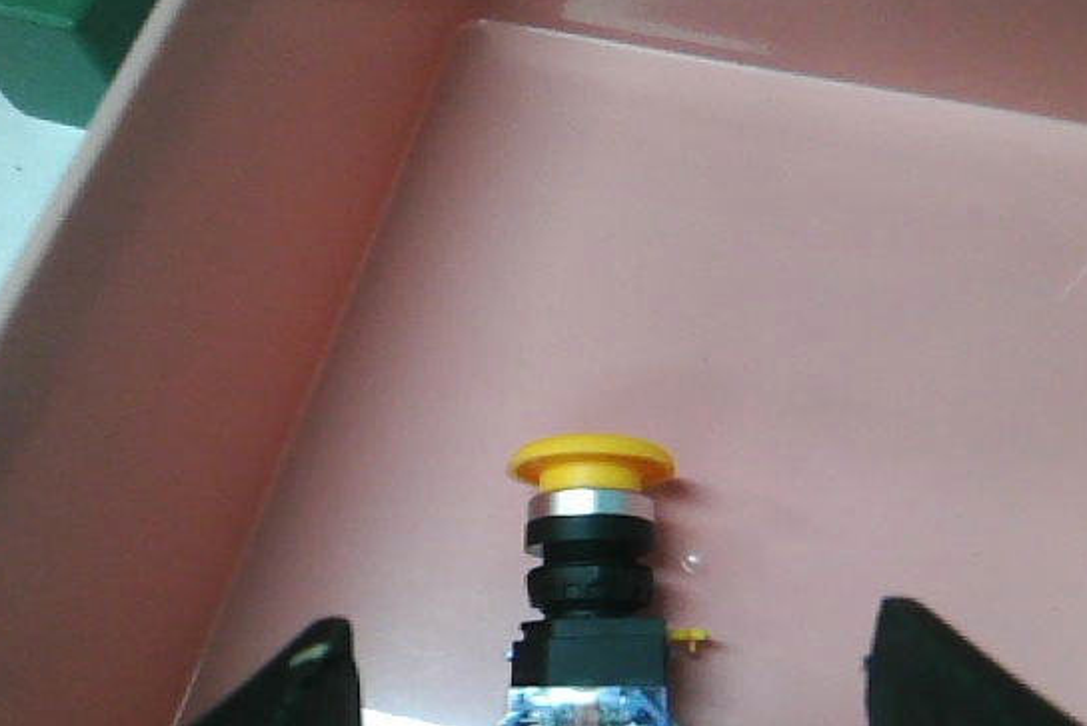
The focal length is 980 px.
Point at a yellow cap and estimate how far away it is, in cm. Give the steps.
Pixel: (556, 463)
Edge pixels: (510, 463), (674, 463)
Size in the image = 674 - 510 = 164 px
Real size ~ 3.7 cm
Distance from the camera = focal length * real size / size in the image = 980 * 3.7 / 164 = 22.1 cm
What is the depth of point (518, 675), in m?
0.21
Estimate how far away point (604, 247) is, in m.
0.28
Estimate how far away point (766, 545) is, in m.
0.24
